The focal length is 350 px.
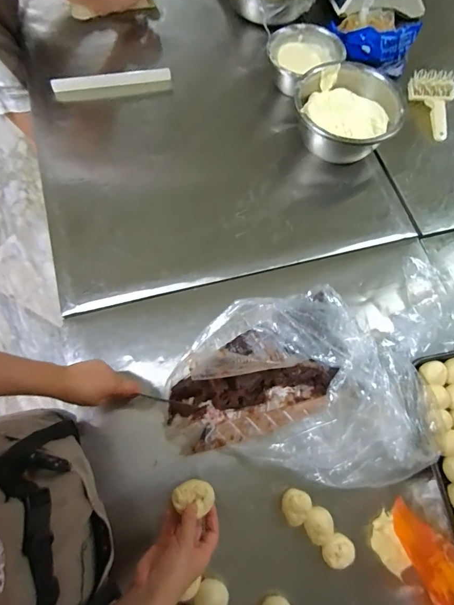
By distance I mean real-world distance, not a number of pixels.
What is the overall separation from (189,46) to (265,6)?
23.9cm

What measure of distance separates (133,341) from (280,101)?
32.38 inches

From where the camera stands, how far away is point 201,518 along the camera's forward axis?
489mm

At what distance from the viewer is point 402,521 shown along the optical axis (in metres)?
0.556

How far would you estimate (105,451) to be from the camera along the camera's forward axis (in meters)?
0.599

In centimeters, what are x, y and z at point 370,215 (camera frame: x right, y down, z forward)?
(33.8, -20.0, 85.8)

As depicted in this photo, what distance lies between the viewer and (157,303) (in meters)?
0.729

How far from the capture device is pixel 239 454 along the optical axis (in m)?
0.613

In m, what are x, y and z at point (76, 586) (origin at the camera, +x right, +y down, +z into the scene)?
(-0.173, 0.328, 0.375)

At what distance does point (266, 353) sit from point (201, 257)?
274mm

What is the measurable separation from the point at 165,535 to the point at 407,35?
4.122ft

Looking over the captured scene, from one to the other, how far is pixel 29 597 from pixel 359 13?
1.470m

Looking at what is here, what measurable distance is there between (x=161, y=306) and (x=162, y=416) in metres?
0.225

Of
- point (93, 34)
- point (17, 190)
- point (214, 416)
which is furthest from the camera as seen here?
point (17, 190)

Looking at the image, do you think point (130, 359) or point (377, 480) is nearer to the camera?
point (377, 480)

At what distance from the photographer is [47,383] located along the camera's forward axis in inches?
20.10

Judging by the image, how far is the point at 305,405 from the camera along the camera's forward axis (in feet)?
2.013

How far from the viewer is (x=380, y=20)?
109.5cm

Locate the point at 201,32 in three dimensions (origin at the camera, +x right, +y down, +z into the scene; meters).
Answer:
(-0.078, -0.810, 1.145)

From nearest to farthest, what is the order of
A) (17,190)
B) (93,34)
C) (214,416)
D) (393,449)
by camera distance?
(393,449) → (214,416) → (93,34) → (17,190)

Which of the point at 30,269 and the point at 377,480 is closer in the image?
the point at 377,480

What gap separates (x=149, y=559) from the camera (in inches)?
16.05
